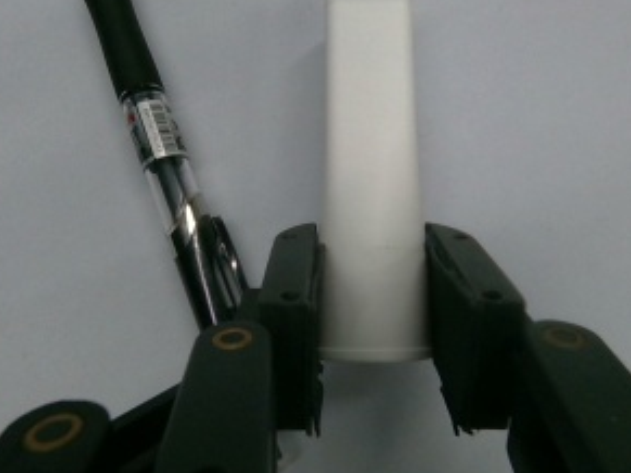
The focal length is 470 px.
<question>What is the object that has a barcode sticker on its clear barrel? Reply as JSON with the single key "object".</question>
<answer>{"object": "pen"}</answer>
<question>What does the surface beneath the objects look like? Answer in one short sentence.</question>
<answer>It is a plain, smooth, light grey surface.</answer>
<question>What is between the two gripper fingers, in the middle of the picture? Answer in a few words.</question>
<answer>A long white bar-shaped object</answer>
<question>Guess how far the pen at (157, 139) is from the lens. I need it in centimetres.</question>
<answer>About 11.5 cm.</answer>
